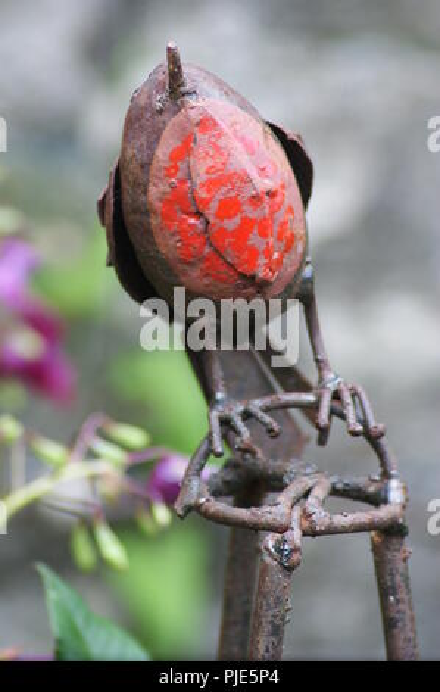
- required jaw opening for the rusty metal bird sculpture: 7.6 cm.
